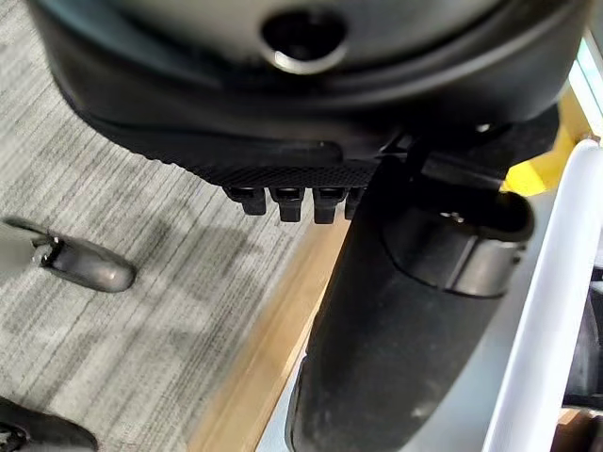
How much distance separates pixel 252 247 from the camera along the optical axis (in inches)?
21.59

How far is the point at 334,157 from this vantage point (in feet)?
0.212

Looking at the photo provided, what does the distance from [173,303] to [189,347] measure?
0.083m

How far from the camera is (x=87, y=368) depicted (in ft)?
1.493

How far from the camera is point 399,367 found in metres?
0.059

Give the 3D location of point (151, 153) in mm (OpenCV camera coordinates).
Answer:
(-38, -20, 67)

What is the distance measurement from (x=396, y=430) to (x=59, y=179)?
0.587m

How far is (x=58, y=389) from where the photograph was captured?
442mm

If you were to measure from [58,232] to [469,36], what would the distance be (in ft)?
1.925

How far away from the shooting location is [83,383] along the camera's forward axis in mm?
453

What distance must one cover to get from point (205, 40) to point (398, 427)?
0.084 meters

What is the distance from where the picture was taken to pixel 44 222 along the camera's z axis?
1.447 ft

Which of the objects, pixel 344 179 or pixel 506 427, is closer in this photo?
pixel 344 179

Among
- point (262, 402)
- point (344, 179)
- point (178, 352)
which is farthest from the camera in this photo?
point (178, 352)

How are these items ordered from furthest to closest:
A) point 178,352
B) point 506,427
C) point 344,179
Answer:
point 178,352
point 506,427
point 344,179

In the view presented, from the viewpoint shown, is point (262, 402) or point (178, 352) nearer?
point (262, 402)

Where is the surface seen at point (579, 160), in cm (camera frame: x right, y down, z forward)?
(18.6, -5.4, 20.1)

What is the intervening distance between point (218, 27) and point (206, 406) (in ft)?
1.959

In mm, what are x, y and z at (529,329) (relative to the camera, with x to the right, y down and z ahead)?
(134, 57, 181)

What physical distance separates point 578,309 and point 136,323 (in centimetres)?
56.0

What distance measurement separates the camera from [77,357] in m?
0.452

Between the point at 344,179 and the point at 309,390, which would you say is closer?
the point at 309,390

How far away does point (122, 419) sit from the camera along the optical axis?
18.38 inches
